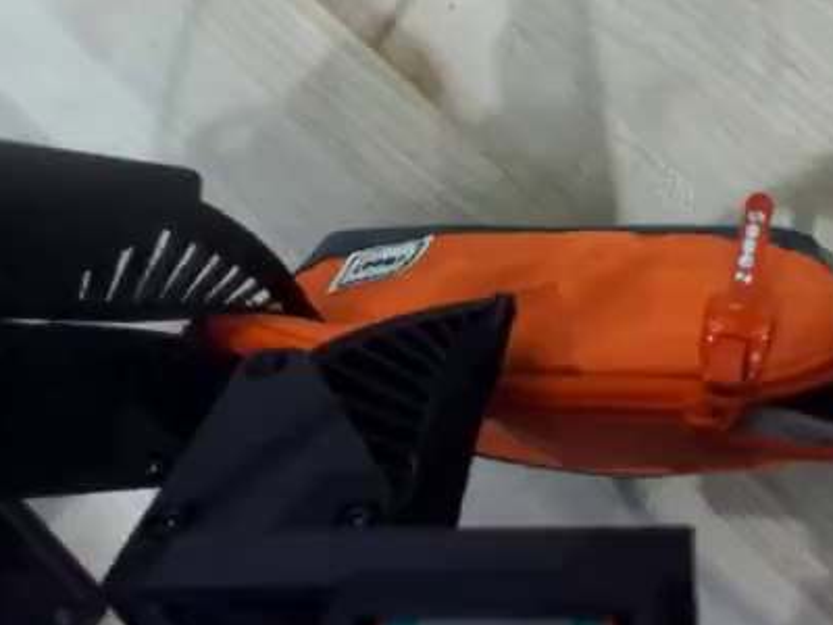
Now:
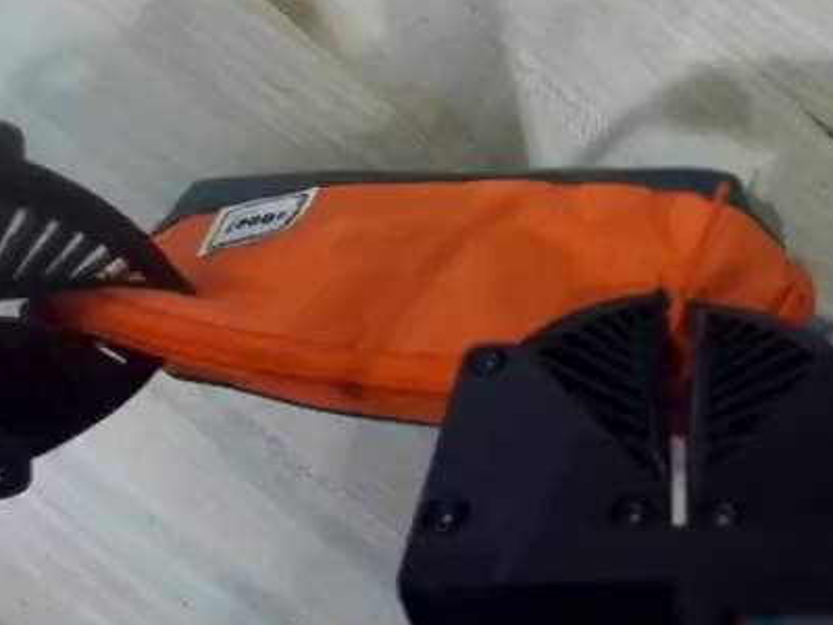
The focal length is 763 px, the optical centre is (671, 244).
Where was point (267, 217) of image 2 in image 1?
[389, 260]
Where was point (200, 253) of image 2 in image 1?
[330, 290]
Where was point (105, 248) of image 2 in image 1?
[254, 280]
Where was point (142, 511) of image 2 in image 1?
hidden
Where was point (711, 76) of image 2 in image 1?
[790, 146]
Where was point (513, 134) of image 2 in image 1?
[606, 197]
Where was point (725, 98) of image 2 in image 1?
[804, 168]
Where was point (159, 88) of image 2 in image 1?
[306, 150]
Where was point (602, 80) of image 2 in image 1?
[690, 149]
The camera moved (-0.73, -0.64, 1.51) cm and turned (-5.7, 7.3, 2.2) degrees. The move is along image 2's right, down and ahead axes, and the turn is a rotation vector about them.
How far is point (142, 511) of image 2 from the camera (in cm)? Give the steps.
In image 1: hidden, so can't triangulate
Depth by eye ~ 31.3 cm
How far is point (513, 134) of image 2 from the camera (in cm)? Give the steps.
In image 1: (606, 197)
Lens distortion: small
Corrected for the turn = (606, 197) rotated by (5.7, -7.3, -2.2) degrees = (502, 123)
Shift in x = 502 - 513 = -11 px
Pixels from centre = 502 - 671 = -169 px
Depth = (focal length * move right - pixels from centre * move ahead) / shift = (763 * (-0.73) - (-169) * 1.51) / (-11) = (-556.99 - (-255.19)) / (-11) = -301.8 / (-11) = 27.4 cm
